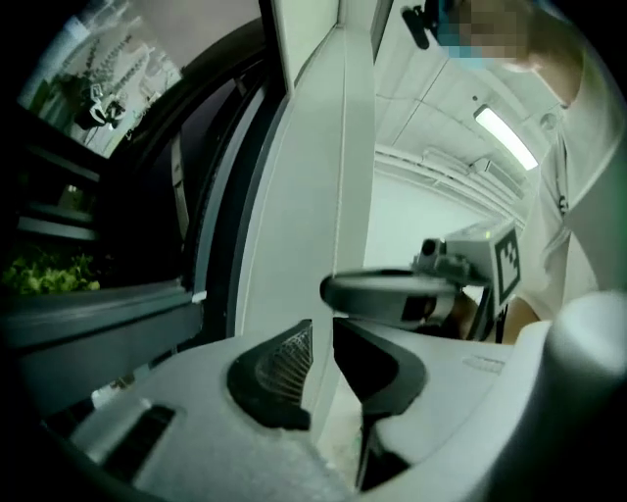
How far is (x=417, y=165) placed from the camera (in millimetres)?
1468

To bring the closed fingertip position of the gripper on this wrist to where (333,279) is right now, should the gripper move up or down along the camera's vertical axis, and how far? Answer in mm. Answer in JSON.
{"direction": "up", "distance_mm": 31}

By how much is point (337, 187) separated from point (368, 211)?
7.7 cm

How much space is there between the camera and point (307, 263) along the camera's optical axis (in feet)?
0.881

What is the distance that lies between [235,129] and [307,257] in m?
0.271

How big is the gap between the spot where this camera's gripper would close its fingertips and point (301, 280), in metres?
0.162

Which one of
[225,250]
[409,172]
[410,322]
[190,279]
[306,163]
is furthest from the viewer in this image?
[409,172]

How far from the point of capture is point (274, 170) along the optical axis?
27.6 cm

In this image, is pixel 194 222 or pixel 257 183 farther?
pixel 257 183

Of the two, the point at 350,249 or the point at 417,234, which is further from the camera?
the point at 417,234

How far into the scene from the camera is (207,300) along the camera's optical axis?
0.228 meters

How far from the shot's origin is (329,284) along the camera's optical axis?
0.110 m

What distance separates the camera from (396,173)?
5.685ft

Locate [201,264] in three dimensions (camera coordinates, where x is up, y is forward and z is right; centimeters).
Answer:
(-2.1, 19.9, -18.2)

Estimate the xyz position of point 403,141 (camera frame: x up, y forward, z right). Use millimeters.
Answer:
(1392, 1469, 1109)

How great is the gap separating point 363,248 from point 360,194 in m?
0.107

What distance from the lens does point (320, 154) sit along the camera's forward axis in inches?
11.01

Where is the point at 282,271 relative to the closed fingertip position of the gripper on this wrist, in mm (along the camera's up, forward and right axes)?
(16, 158, -70)

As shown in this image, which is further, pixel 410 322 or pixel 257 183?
pixel 257 183

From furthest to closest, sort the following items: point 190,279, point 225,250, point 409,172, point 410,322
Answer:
1. point 409,172
2. point 225,250
3. point 190,279
4. point 410,322

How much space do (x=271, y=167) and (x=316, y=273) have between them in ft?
0.768

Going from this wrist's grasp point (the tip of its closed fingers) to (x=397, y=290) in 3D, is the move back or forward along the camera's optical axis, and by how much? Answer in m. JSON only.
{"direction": "back", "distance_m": 0.019}

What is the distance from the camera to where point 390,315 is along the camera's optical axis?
0.093 meters

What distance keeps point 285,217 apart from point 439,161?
2.195 meters

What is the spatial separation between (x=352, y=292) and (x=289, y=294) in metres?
0.189

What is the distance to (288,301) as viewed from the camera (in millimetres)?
266

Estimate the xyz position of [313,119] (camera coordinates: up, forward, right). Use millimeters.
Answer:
(315, 284, -7)
